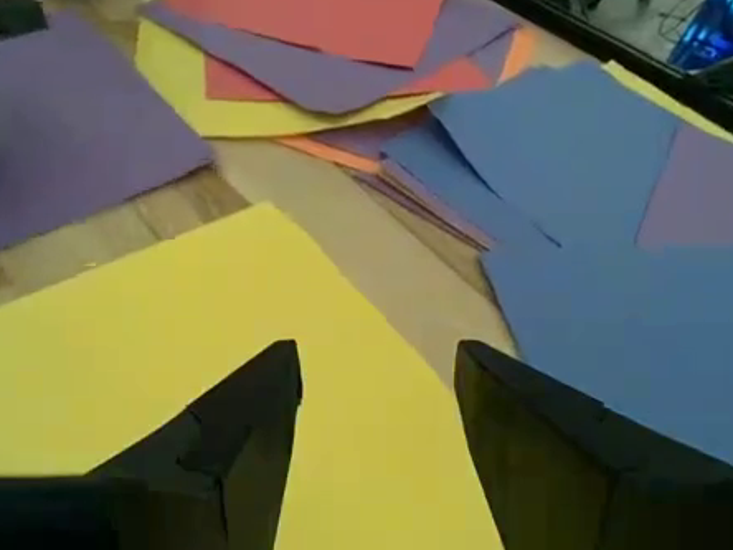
Operator: Which object, the surface at [9, 233] or the yellow single sheet at [121, 372], has more distance to the camera?
Robot: the surface at [9, 233]
Operator: Say which is more distant from the camera: the surface at [423, 291] or the surface at [263, 139].
Robot: the surface at [263, 139]
Operator: Report the depth value at the surface at [585, 476].
Robot: 6.4 centimetres
Operator: Is the separation between the surface at [679, 91] and the camera under 21 centimetres? Return a boolean.
Robot: false
Operator: how far away is the surface at [585, 476] from the yellow single sheet at [121, 372]
Robot: 22.3 centimetres
